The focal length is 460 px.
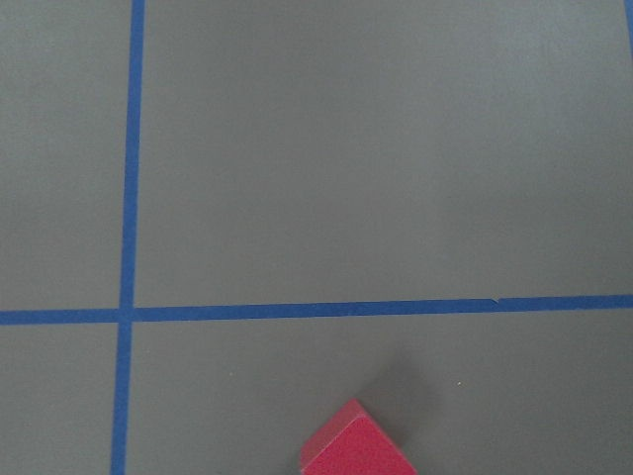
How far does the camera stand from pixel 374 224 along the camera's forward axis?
0.323 metres

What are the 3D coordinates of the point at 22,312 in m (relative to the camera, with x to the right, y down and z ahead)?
(-0.196, 0.048, 0.305)

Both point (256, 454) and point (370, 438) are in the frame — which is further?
point (256, 454)

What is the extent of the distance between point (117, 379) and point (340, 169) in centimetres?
20.7

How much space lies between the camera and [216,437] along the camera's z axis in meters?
0.300

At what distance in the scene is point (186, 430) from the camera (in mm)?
300

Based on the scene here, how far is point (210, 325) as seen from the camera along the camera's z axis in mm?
309

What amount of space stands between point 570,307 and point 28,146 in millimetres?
395

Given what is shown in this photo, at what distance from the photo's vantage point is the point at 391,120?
13.13 inches

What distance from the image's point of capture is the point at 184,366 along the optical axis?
1.000 feet

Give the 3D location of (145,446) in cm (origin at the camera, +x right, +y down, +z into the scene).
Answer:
(-11.1, 13.4, 29.7)

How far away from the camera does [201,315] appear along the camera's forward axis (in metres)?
0.310

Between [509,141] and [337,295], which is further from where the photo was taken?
[509,141]

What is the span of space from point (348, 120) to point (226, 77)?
0.308 ft

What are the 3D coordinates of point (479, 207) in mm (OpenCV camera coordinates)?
(116, -23, 328)

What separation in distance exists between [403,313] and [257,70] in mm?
202

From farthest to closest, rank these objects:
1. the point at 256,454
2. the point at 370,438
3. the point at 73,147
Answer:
the point at 73,147
the point at 256,454
the point at 370,438

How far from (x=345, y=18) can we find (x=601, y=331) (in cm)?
29.1

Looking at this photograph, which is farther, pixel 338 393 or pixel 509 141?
pixel 509 141

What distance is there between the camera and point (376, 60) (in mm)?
339

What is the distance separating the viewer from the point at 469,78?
0.341m

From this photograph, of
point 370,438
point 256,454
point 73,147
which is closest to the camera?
point 370,438

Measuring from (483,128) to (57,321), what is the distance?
0.325 metres
